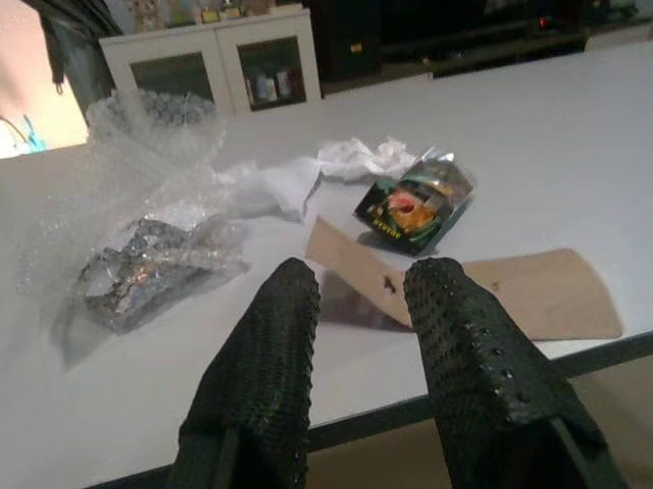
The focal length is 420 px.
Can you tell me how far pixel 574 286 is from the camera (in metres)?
0.212

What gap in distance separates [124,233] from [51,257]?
0.047 metres

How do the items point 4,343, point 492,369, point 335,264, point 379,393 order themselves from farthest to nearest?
point 4,343
point 335,264
point 379,393
point 492,369

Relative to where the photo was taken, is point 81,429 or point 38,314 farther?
point 38,314

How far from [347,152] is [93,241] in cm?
22.7

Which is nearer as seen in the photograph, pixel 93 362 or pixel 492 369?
pixel 492 369

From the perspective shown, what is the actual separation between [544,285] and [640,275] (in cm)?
5.1

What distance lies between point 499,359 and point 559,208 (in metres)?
0.266

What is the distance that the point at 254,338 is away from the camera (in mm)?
68

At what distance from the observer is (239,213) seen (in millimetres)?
340

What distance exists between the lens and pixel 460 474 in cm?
6.5

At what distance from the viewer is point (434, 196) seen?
271 mm

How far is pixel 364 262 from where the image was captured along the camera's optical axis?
0.744ft

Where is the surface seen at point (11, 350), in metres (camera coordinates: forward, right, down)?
(0.225, -0.175, 0.060)

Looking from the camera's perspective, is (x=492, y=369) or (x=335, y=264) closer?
(x=492, y=369)

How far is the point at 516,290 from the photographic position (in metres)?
0.214

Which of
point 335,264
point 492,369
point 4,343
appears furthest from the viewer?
point 4,343

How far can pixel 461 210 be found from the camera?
0.306 metres

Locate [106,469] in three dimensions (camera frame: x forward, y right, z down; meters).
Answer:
(0.159, -0.087, 0.088)

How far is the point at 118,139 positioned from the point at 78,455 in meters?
0.175

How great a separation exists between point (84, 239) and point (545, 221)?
293mm

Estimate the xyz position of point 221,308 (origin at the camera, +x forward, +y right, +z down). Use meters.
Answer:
(0.239, -0.062, 0.038)

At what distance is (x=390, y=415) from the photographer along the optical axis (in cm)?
17.1
